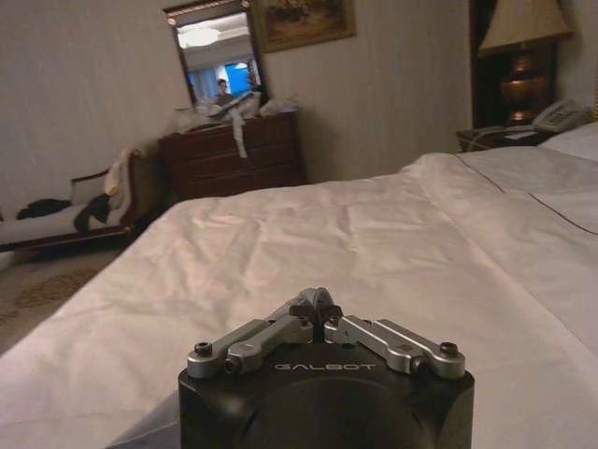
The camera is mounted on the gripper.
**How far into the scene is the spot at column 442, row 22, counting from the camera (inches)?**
124.0 in

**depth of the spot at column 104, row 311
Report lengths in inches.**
32.9 in

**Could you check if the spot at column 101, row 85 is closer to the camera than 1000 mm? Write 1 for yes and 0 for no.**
0

